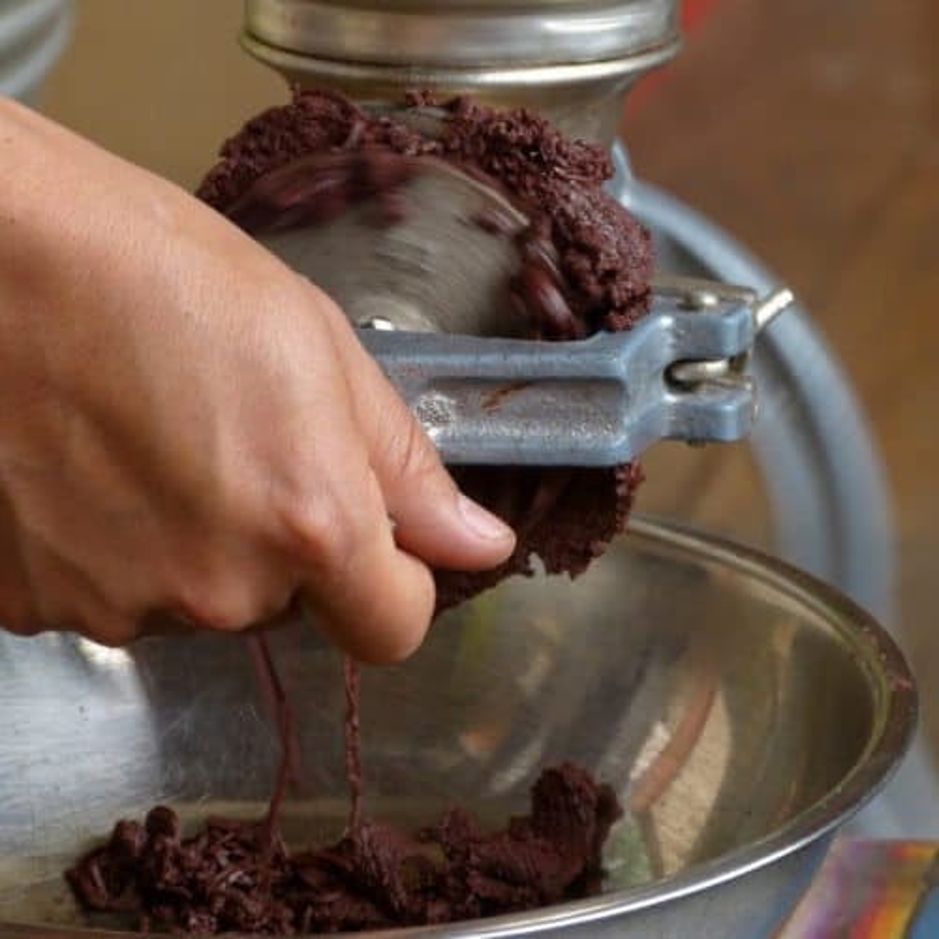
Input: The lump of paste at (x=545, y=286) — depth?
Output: around 829mm
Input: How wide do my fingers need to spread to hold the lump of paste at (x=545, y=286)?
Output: around 120mm
